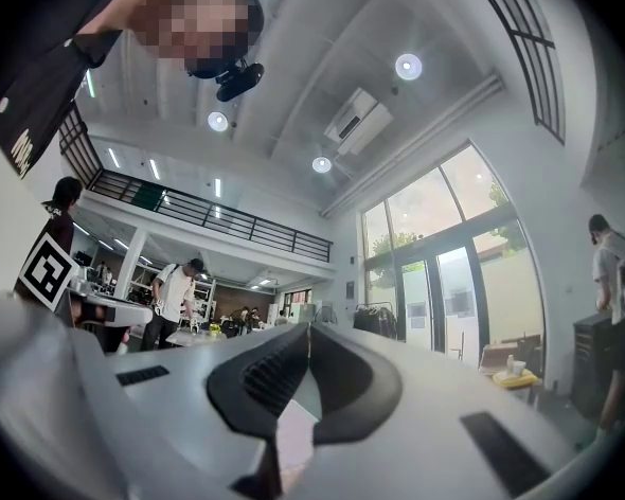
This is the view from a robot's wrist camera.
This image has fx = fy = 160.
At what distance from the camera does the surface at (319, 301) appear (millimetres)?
Depth: 4932 mm.
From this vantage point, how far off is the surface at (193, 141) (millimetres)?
About 4046 mm.
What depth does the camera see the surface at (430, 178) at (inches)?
Roughly 121.7 in.
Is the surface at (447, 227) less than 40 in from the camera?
No.
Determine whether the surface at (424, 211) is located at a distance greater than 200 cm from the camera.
Yes.
